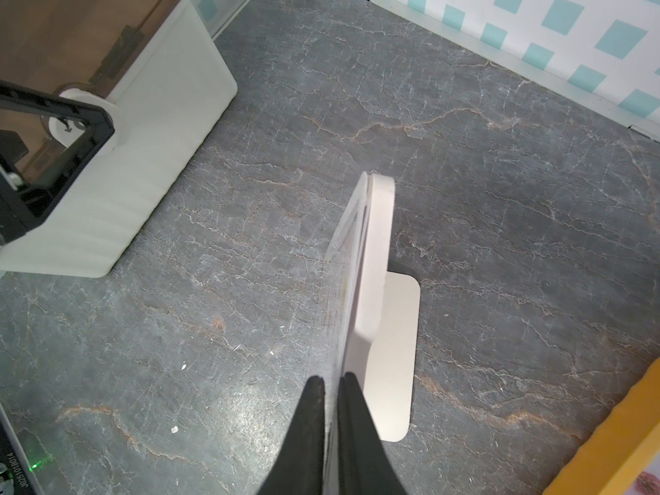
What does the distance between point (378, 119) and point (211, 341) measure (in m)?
0.324

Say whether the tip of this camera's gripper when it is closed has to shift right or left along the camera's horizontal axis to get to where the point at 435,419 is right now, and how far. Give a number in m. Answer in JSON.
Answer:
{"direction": "right", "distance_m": 0.100}

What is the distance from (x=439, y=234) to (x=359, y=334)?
252mm

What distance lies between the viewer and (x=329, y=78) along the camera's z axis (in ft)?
1.238

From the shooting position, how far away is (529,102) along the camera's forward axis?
32.1 centimetres

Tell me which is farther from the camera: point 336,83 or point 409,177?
point 336,83

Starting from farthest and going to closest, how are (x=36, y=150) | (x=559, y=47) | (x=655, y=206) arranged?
(x=559, y=47) > (x=655, y=206) > (x=36, y=150)

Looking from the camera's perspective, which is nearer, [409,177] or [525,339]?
[525,339]

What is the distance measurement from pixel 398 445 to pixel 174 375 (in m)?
0.254

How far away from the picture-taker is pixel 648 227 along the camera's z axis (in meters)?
0.274

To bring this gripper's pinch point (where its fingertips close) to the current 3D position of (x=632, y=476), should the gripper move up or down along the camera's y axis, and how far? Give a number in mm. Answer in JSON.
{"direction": "down", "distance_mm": 88}

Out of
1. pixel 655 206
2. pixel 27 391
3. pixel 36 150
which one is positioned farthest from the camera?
pixel 27 391

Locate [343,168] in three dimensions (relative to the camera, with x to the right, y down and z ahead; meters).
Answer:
(0.017, -0.093, 0.344)

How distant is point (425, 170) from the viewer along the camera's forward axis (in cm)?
32.6

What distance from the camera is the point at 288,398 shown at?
296mm

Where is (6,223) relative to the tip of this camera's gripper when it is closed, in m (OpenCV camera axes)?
(-0.142, -0.058, 0.024)

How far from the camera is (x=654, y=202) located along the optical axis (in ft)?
0.910

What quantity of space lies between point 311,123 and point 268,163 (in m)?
0.076

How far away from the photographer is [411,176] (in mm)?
327

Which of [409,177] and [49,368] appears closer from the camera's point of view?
[409,177]

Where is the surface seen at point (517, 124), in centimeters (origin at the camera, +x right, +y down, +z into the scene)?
(21.9, -13.4, 31.8)

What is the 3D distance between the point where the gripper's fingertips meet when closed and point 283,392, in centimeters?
22.9

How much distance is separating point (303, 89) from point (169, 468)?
45.4 cm

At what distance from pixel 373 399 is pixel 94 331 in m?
0.354

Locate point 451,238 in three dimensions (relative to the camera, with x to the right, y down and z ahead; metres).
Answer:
(0.134, -0.010, 0.304)

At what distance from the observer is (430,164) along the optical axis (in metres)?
0.326

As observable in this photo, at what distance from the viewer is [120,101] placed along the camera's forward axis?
0.266 metres
